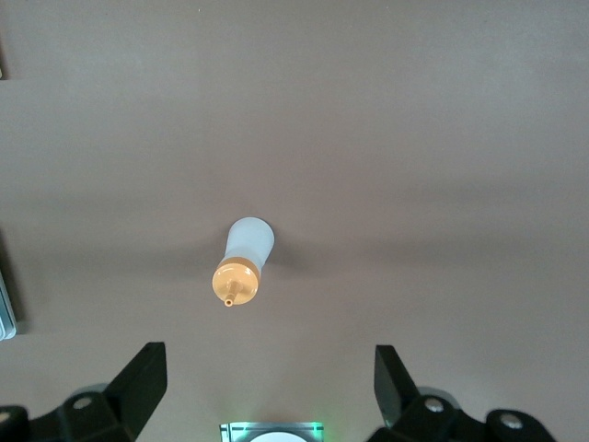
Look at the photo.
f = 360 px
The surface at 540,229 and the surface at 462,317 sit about 18.6 cm from each other.
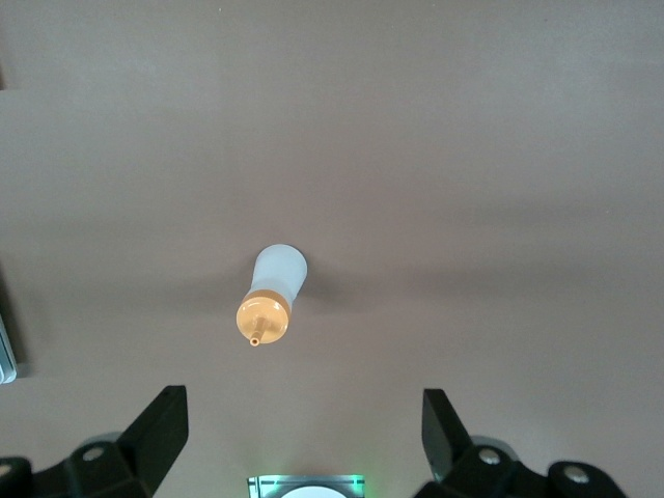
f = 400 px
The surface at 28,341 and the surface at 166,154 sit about 36.3 cm from each other.
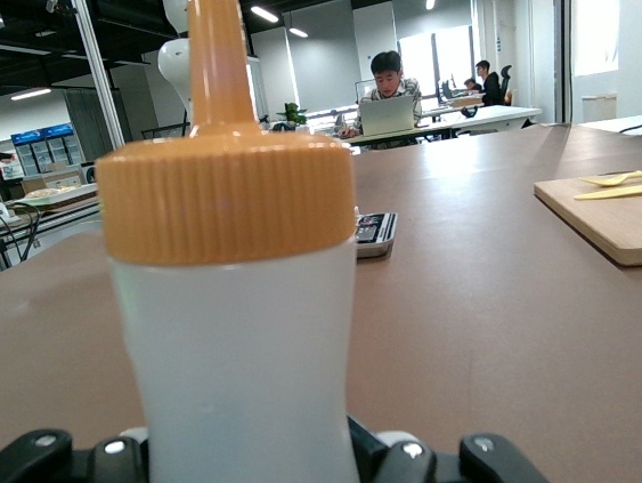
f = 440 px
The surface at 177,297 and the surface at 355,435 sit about 7.3 cm from each other.
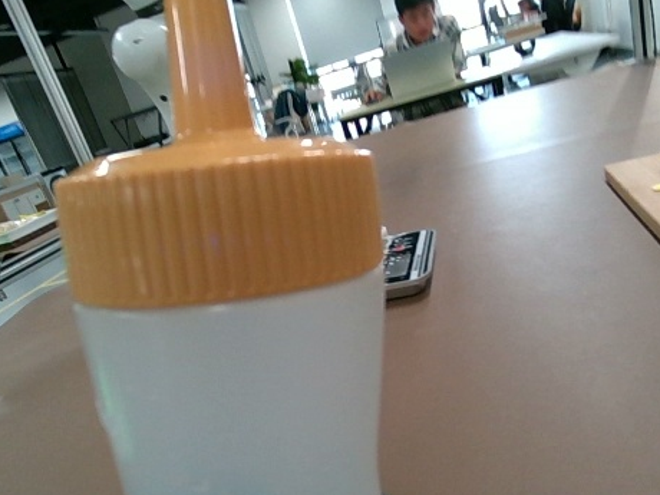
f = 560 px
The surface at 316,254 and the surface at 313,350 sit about 1.2 cm from each other.
